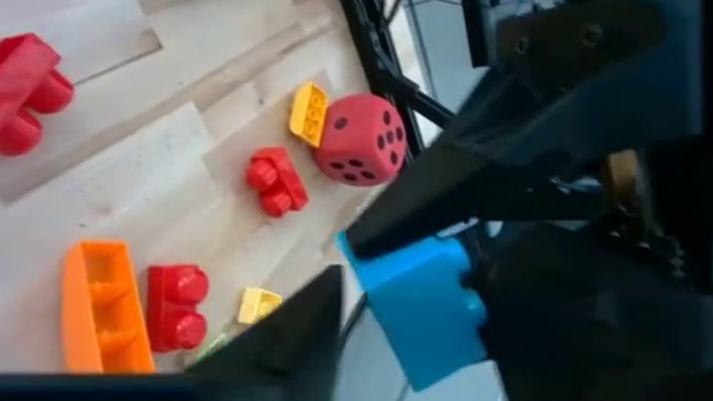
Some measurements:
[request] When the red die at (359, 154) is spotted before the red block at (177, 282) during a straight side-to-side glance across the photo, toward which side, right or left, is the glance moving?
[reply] Left.
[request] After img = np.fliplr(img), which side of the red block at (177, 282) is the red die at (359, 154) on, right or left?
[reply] Left.
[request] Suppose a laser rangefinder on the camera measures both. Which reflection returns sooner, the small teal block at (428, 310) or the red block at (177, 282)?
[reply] The small teal block.
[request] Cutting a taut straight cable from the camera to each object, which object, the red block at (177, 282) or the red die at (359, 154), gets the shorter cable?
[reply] The red block.
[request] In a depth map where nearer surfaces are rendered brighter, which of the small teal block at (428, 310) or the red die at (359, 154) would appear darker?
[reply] The red die.
